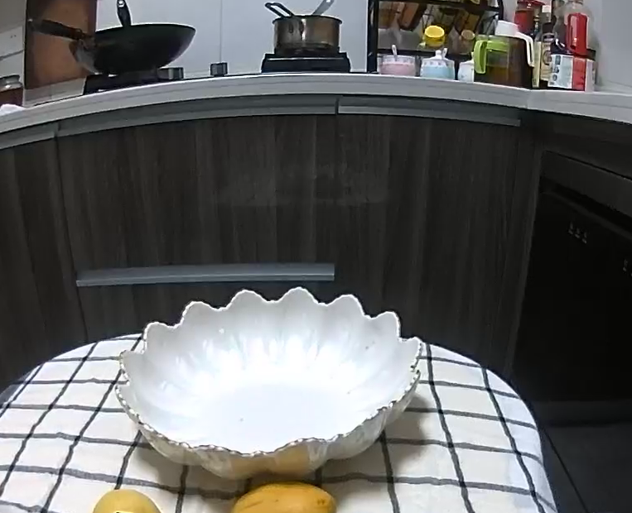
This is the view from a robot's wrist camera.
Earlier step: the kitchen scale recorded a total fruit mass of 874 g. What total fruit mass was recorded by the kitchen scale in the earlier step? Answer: The recorded total fruit mass was 874 g.
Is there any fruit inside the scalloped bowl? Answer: No, the scalloped bowl is empty.
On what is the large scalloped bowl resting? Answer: On a checked tablecloth
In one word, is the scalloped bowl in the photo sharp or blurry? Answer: Sharp
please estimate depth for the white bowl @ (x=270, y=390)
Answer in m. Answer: 0.518m from the camera.
